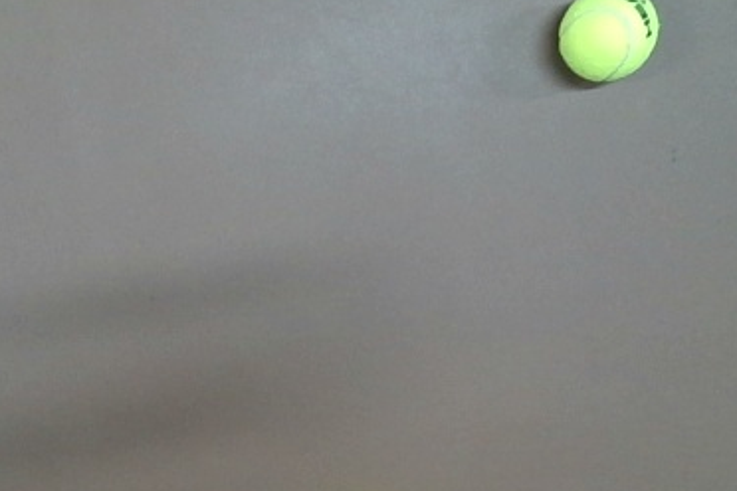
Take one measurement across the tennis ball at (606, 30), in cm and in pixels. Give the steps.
Actual size: about 6.5 cm
Edge pixels: (576, 0), (640, 64)
Apparent size = sqrt((640 - 576)^2 + (64 - 0)^2) = 91 px
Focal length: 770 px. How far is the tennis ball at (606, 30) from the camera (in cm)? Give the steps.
Distance from the camera = focal length * actual size / apparent size = 770 * 6.5 / 91 = 55.0 cm
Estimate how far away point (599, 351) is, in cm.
63.9
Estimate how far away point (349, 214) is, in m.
0.620
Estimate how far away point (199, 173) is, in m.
0.616
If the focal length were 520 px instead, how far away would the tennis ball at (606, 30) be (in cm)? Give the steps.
Distance from the camera = focal length * actual size / apparent size = 520 * 6.5 / 91 = 37.1 cm
